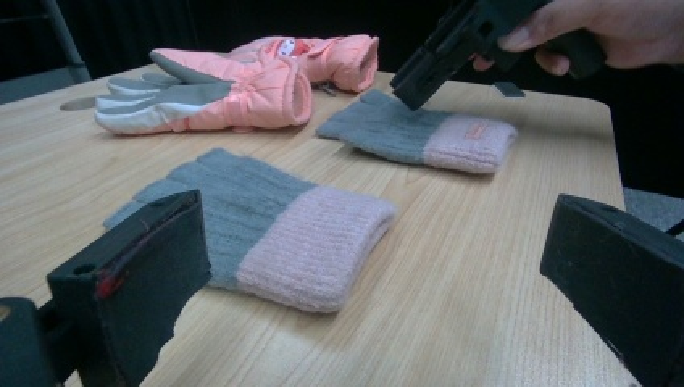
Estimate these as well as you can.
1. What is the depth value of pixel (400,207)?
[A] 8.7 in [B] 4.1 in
A
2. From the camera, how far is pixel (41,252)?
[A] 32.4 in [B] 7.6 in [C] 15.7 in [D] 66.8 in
B
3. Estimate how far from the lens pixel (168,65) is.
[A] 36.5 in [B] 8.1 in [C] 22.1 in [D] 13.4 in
D
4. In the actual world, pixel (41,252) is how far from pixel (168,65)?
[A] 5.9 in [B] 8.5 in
B
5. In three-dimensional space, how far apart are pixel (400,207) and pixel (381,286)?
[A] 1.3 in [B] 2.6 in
B
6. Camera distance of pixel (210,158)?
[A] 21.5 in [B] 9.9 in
B
